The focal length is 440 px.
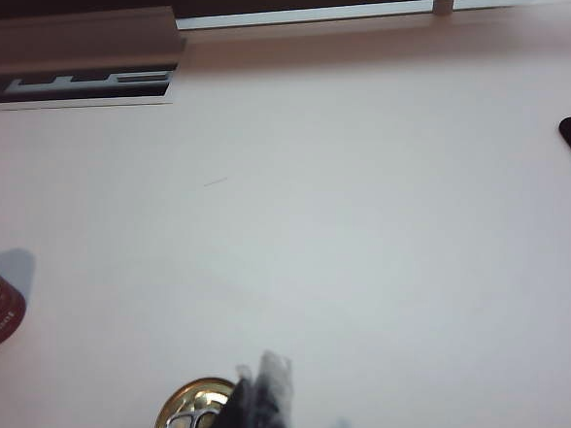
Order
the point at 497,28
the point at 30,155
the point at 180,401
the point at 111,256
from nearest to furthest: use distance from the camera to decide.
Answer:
the point at 180,401
the point at 111,256
the point at 30,155
the point at 497,28

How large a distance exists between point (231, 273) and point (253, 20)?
0.387 meters

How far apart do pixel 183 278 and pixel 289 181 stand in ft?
0.413

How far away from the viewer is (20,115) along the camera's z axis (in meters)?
0.516

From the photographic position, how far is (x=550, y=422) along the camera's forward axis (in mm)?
250

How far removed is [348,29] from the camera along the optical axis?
0.544 meters

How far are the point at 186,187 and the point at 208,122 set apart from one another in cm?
9.2

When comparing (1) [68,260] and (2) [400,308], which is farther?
(1) [68,260]

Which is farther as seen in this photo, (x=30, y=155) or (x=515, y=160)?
(x=30, y=155)

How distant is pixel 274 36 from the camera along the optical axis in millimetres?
556

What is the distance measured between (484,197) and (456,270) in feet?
0.247

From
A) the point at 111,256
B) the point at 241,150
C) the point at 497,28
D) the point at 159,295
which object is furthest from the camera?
the point at 497,28

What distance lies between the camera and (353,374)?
0.925ft

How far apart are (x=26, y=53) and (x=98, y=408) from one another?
49.3 centimetres

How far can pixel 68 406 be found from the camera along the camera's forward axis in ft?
0.962

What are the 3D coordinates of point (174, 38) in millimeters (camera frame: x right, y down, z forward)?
(-136, -215, 546)

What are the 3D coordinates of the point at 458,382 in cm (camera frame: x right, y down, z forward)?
(10.6, 10.4, 27.0)

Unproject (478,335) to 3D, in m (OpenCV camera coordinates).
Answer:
(0.126, 0.079, 0.287)

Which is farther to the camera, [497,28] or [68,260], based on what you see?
[497,28]

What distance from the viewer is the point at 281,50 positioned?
533 mm

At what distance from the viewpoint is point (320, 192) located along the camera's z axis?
0.383m

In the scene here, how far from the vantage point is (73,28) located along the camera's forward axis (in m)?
0.550

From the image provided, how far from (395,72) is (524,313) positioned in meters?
0.290
